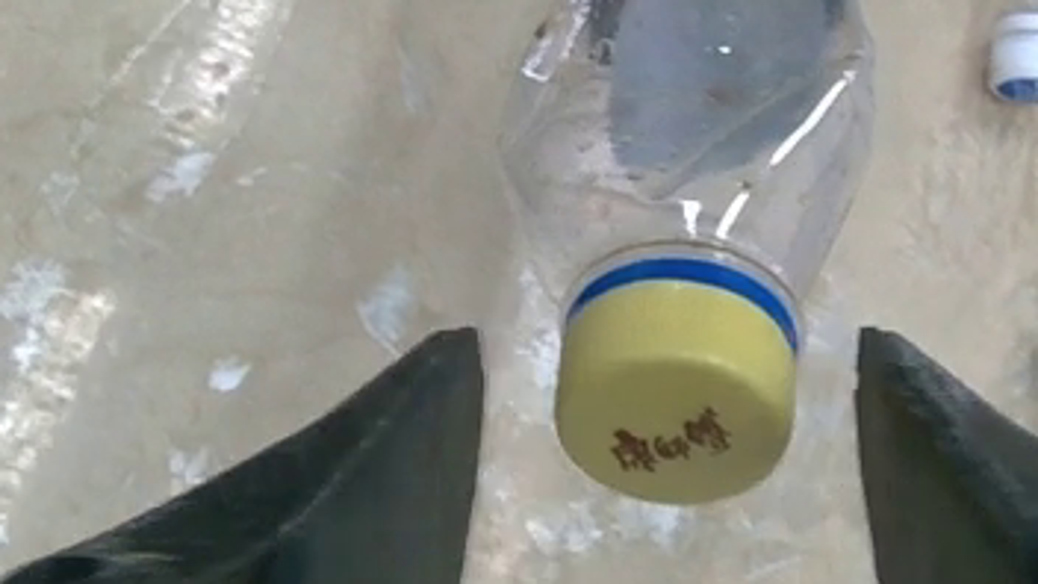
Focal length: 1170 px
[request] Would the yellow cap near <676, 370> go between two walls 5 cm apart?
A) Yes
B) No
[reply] A) Yes
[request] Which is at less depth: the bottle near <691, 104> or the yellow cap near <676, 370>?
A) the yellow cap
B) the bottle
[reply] A) the yellow cap
